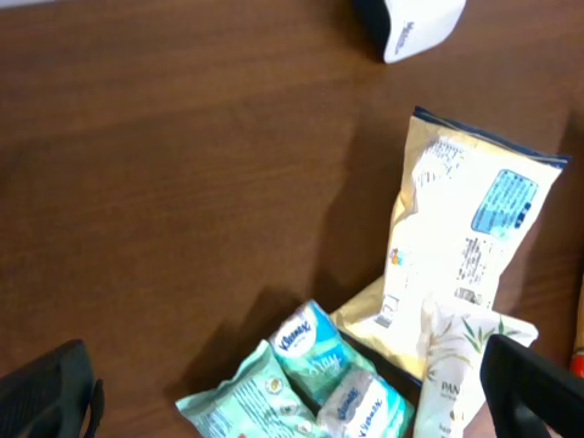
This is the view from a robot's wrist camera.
Question: Less than 70cm between the lens and point 303,207?
Answer: yes

Question: Depth reading at point 100,89?
Answer: 38.0cm

Question: What depth would a depth sensor at the camera report for point 76,54?
Answer: 38.7cm

